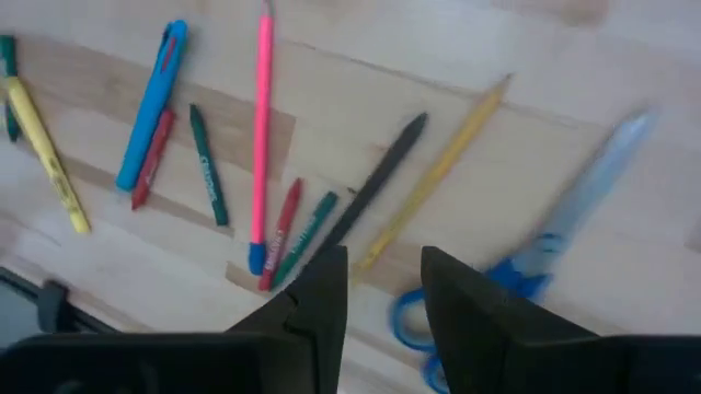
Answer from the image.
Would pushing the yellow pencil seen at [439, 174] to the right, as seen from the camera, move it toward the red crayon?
No.
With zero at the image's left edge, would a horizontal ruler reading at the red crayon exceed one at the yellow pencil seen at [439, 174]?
No.
